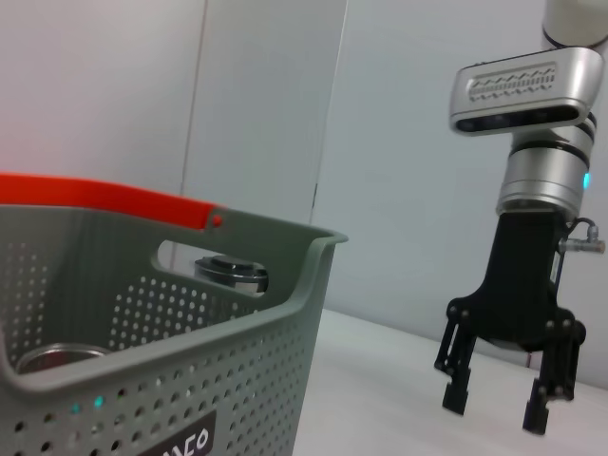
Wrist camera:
Tell me if the point at (482, 146) is farther away than the point at (111, 158). Write 1 for yes and 0 for no. 1
how far away is the point at (208, 430) from the camera in this shot
Reply in plain English. It's roughly 27.1cm from the lens.
How far does the point at (286, 250) lie from the point of view of this shot? Reply in plain English. I'd estimate 42.3cm.
The point at (121, 422) is less than 50cm from camera, true? Write 1 for yes and 0 for no. 1
How far from the camera would you say the point at (440, 395) is? Reply in plain English. About 66.8cm.
Work out how far the point at (339, 20) is from the camera's viewpoint. Reply in plain English. Depth: 96.5cm.
